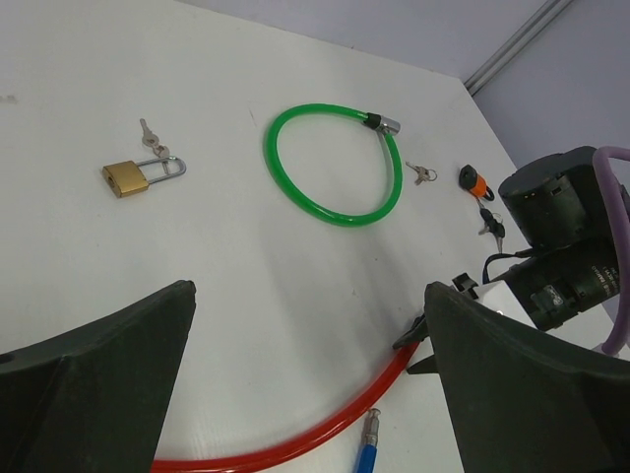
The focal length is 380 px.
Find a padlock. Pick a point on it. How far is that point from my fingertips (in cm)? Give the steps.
Where the fingertips would meet: pixel (307, 289), depth ≈ 14.9 cm
Padlock: pixel (125, 177), depth ≈ 32.7 cm
Forward = object depth - fingertip depth = 32.7 - 14.9 = 17.8 cm
Right of the fingertips ≈ -16.2 cm
Down from the fingertips ≈ -7.4 cm
Total distance = √(forward² + right² + down²) = √(17.8² + (-16.2)² + (-7.4)²) = 25.2 cm
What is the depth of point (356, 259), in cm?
43.4
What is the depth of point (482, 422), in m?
0.100
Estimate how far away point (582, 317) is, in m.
0.621
